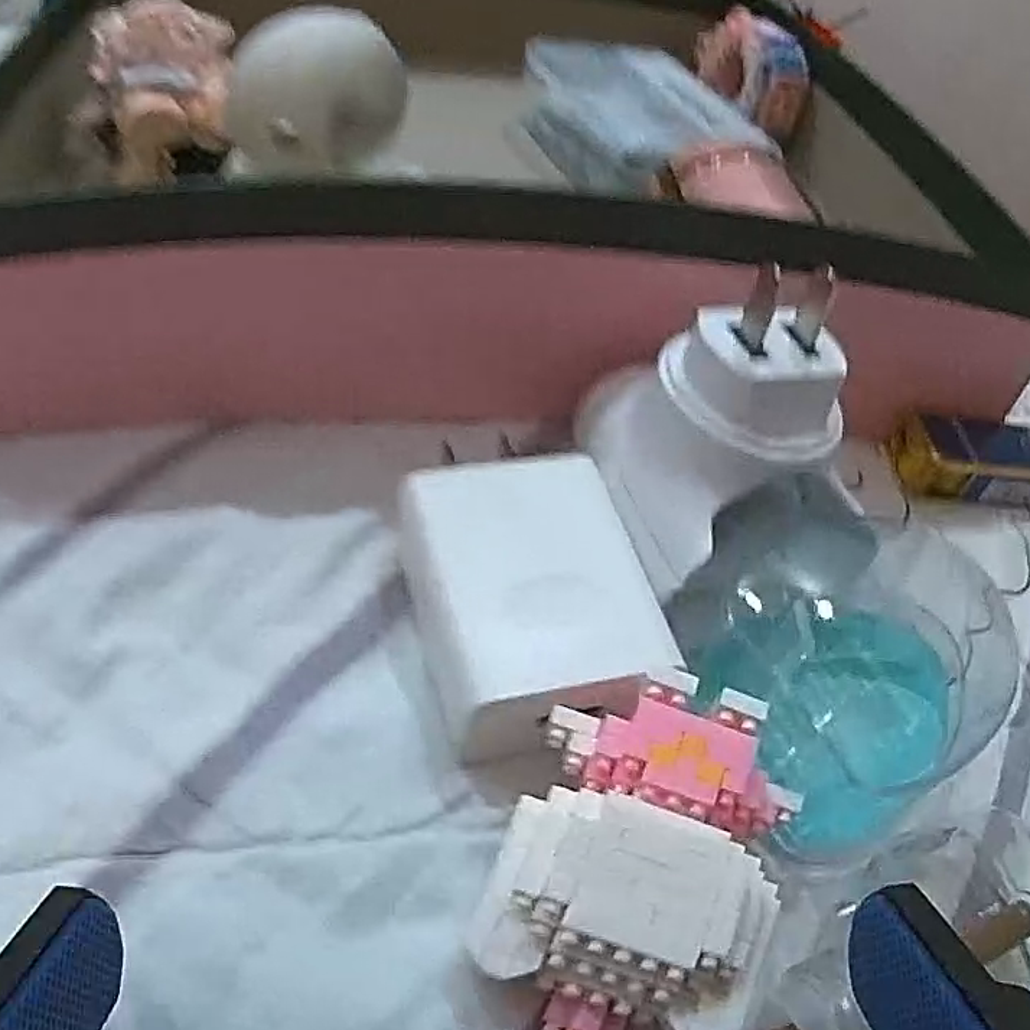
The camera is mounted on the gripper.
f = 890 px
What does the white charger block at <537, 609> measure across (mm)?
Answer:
41 mm
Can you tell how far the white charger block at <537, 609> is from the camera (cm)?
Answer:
15.0 cm
